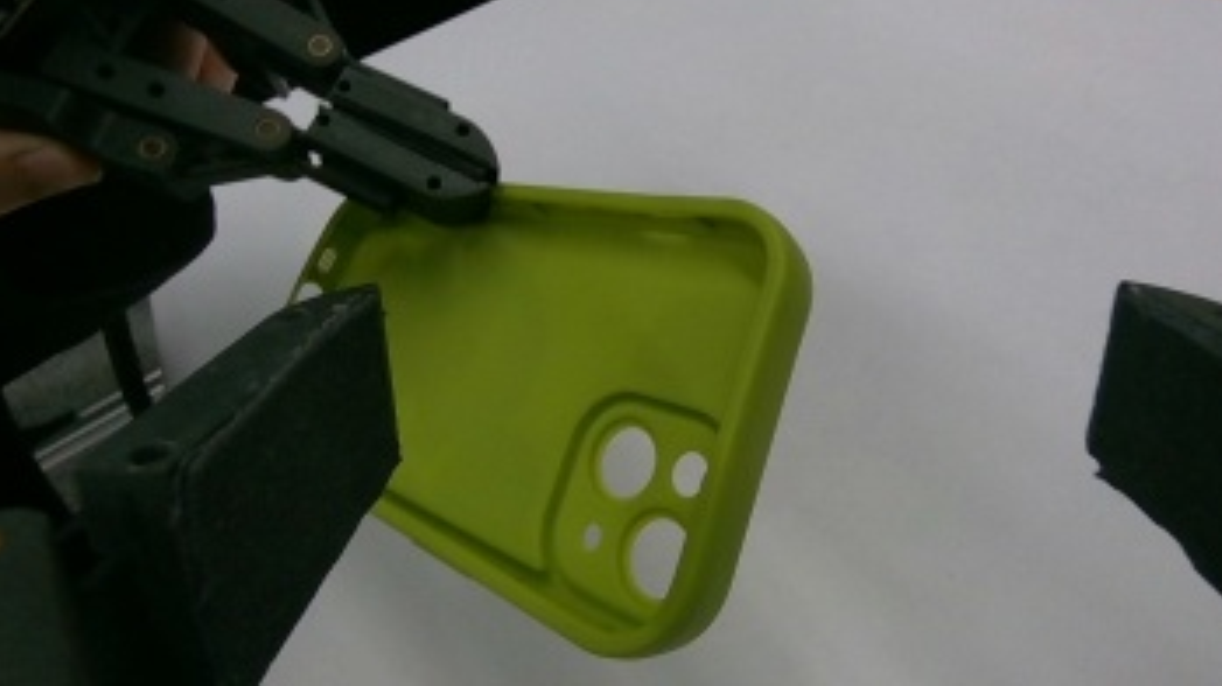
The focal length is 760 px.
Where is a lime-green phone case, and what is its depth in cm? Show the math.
Pixel: (596, 316)
Edge pixels: (473, 577), (583, 193)
Span in the image = √((583 − 473)² + (577 − 193)²) = 399 px
True span ≈ 7.5 cm
Distance = focal length × true span ÷ span in the image = 760 × 7.5 ÷ 399 = 14.3 cm
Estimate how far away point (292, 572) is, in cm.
7.3
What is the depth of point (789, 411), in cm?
25.2
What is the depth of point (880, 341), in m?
0.264
